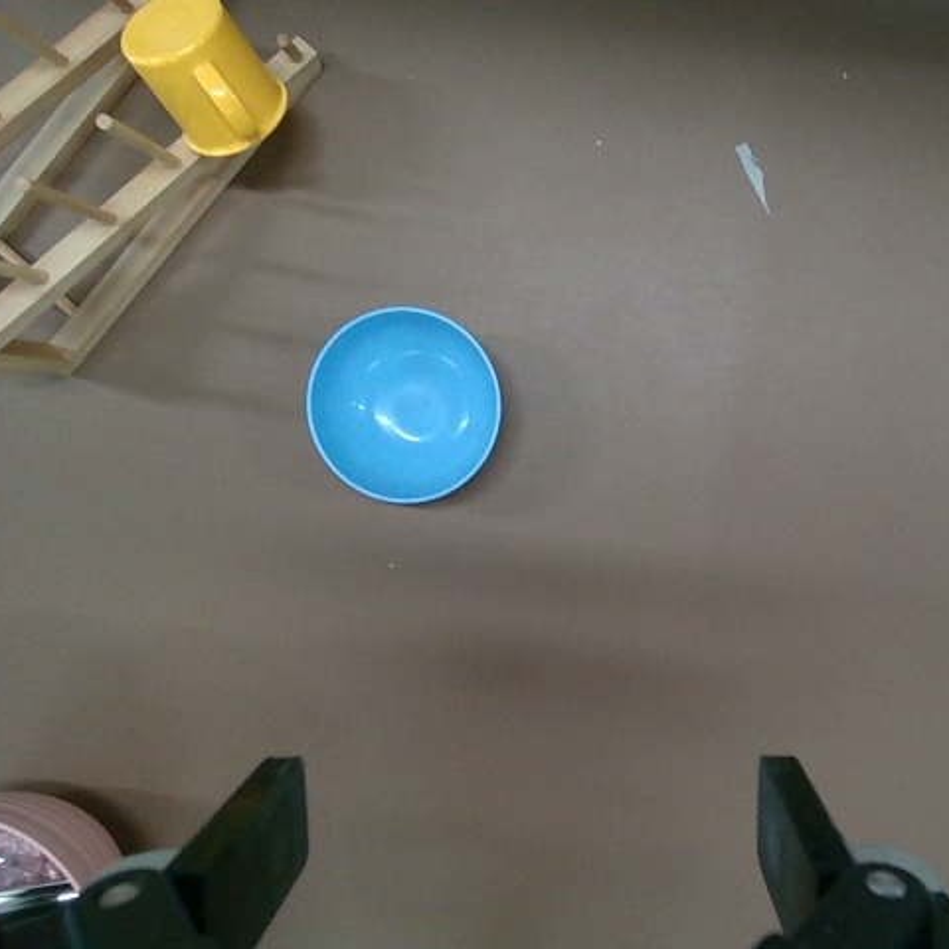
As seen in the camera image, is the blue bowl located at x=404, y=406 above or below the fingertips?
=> In the camera image, the blue bowl located at x=404, y=406 is above the fingertips.
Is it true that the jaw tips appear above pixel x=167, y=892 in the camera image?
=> Yes.
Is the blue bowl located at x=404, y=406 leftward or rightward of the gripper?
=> Left, as far as I can tell.
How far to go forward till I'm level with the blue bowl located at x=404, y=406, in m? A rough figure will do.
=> Something like 0.41 m.
